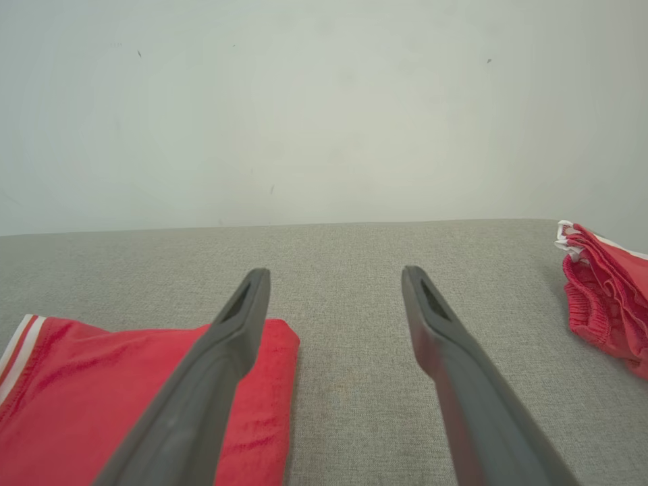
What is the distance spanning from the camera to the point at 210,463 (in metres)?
0.064

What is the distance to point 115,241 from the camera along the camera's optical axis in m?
0.481

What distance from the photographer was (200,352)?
0.077m

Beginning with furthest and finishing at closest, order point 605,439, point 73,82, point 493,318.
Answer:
point 73,82, point 493,318, point 605,439

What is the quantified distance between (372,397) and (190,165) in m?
0.581

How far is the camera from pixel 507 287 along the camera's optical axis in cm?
31.1

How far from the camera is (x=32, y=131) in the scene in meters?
0.663

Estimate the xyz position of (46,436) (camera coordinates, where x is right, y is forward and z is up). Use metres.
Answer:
(-0.168, 0.196, -0.116)

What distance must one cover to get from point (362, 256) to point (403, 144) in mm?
303

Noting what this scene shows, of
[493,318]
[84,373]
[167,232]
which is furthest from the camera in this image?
[167,232]

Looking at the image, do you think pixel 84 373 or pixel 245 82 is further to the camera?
pixel 245 82

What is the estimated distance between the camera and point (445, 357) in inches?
3.00

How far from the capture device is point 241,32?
551mm

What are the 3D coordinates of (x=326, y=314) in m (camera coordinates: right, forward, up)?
(0.002, 0.295, -0.064)

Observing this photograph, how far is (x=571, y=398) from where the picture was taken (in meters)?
0.201

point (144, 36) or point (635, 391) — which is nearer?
point (635, 391)

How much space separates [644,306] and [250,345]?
0.265 m

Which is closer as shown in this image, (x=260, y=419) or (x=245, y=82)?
(x=260, y=419)

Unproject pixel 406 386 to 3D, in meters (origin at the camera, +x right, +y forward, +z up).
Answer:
(0.058, 0.223, -0.101)

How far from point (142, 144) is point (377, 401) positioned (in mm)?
641

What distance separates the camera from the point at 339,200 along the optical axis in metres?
0.655

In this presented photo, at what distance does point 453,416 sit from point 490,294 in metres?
0.266

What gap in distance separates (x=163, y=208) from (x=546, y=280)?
68.4 cm
